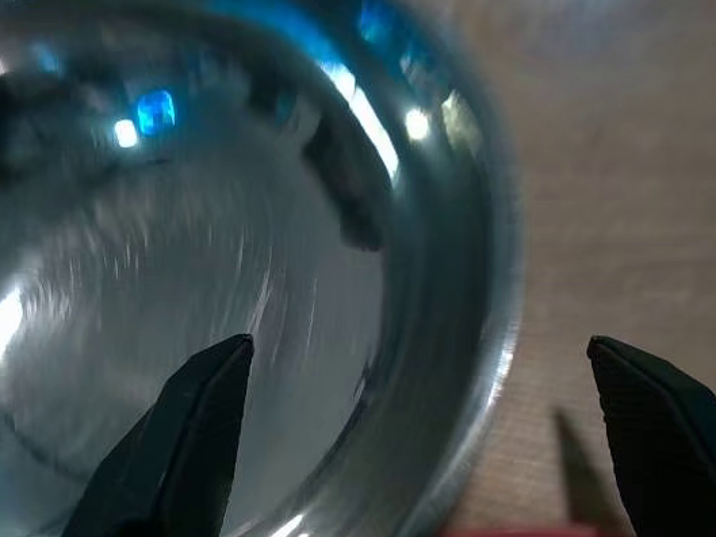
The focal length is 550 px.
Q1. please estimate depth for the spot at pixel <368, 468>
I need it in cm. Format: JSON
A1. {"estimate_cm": 11.2}

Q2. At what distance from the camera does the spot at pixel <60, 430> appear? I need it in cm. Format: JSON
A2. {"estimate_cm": 13.9}

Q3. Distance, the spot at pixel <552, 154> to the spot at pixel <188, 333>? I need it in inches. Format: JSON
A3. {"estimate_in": 4.4}

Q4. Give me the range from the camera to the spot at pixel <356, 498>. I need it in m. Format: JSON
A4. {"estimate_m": 0.109}

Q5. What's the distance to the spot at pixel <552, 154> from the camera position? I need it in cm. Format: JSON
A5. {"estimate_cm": 15.5}

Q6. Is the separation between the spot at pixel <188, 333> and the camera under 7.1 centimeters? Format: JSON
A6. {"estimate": false}

